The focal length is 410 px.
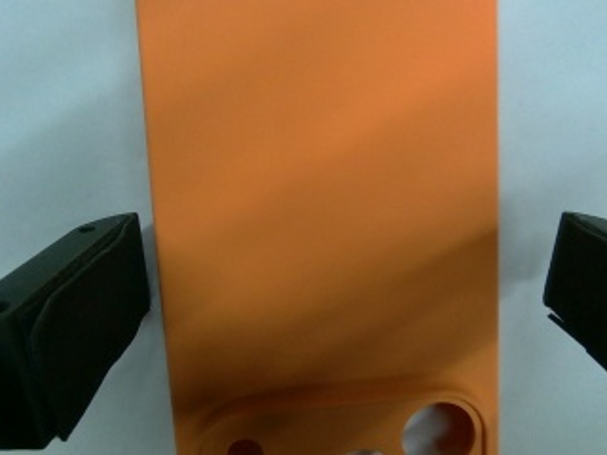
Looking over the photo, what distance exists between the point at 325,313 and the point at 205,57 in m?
0.058

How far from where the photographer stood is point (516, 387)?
10.9cm

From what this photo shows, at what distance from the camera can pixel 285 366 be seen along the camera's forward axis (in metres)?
0.093

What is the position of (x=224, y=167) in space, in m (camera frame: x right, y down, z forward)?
(-0.015, -0.011, 0.078)

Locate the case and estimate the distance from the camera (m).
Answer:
(323, 190), 0.085 m

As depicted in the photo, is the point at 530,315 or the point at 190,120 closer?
the point at 190,120

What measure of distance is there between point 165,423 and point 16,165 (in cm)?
7.1

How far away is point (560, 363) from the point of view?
0.109 meters

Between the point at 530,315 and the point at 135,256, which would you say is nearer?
the point at 135,256

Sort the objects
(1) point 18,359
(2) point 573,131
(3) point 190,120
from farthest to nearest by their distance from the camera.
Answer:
(2) point 573,131 > (3) point 190,120 > (1) point 18,359

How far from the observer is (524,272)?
0.346 ft

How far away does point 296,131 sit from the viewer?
78 millimetres

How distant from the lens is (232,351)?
93 mm

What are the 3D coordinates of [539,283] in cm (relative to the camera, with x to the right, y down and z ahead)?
(6.3, 1.5, 10.6)

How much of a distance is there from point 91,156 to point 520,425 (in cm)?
13.1

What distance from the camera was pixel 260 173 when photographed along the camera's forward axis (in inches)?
3.10

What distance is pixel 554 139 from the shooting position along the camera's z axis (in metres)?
0.102

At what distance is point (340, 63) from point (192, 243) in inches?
1.88
